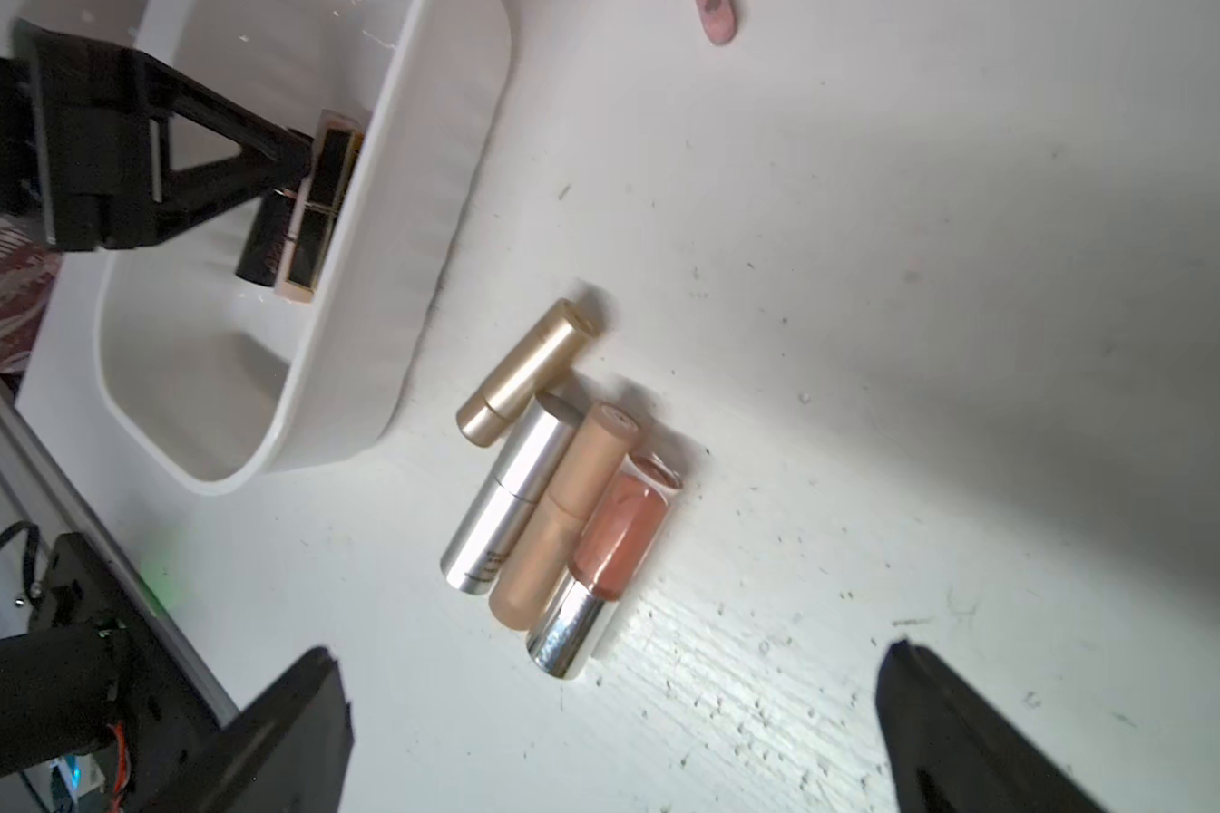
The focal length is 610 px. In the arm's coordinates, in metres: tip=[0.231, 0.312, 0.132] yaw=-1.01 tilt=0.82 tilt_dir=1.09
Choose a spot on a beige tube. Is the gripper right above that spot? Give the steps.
Beige tube: pixel (611, 431)
Spot straight below the gripper: (789, 577)
Offset right in the picture ≈ -0.054 m
Offset up in the picture ≈ 0.042 m
Picture right, in the arm's axes = (cos(yaw), sin(yaw)) = (cos(-1.01), sin(-1.01)) = (0.532, -0.847)
Picture up, in the arm's axes = (-sin(yaw), cos(yaw)) = (0.847, 0.532)
Move = offset right · picture right + offset up · picture up = -0.054 · (0.532, -0.847) + 0.042 · (0.847, 0.532) = (0.007, 0.068) m
Goal = tip + move = (0.231, 0.312) + (0.007, 0.068) = (0.238, 0.380) m
Length of the move = √(0.007² + 0.068²) = 0.068 m
Lined up (within 0.02 m)? 0.068 ≥ 0.02, so no
